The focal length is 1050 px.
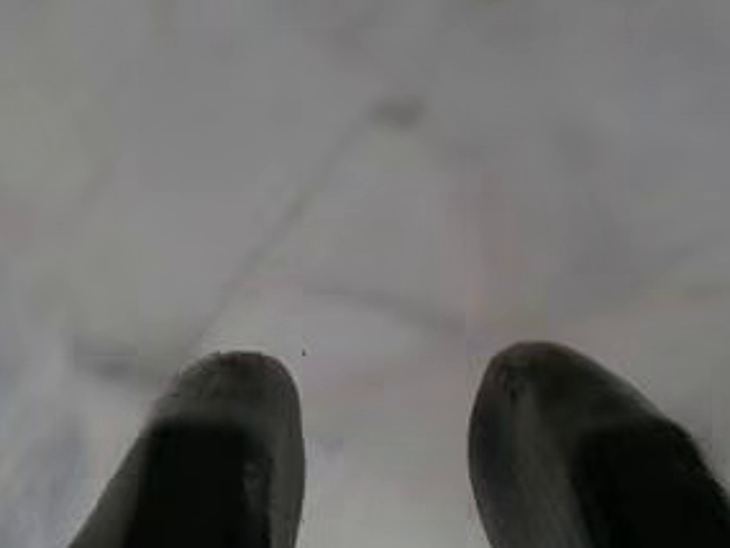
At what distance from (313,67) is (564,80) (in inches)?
7.39

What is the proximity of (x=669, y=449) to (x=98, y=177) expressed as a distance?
2.479 ft

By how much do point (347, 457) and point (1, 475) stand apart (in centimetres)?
26.4

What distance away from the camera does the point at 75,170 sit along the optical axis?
79.2 cm

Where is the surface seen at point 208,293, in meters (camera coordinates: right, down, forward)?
(-0.115, 0.014, 0.756)

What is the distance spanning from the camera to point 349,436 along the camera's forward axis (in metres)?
0.697

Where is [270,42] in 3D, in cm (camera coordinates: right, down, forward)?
(-7.4, -17.7, 80.1)

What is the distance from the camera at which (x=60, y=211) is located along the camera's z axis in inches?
31.00

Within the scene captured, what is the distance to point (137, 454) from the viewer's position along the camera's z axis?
75 millimetres

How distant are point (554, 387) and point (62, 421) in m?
0.712

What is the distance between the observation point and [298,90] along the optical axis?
2.595ft

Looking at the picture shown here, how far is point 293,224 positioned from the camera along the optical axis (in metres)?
0.761

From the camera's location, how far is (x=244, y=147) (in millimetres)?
784

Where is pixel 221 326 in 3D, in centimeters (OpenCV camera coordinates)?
(-10.4, 3.8, 74.5)

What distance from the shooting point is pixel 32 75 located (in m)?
0.804

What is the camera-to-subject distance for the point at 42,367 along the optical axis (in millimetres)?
762
